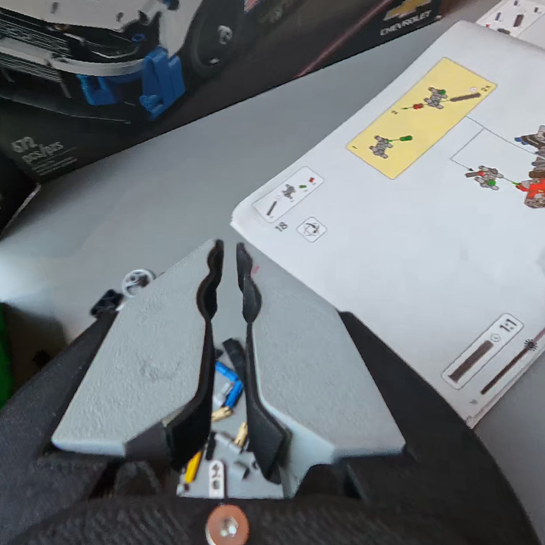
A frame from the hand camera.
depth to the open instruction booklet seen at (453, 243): 0.246 m
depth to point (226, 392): 0.211 m
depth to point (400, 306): 0.232 m
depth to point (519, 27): 0.324 m
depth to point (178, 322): 0.089 m
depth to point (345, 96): 0.314 m
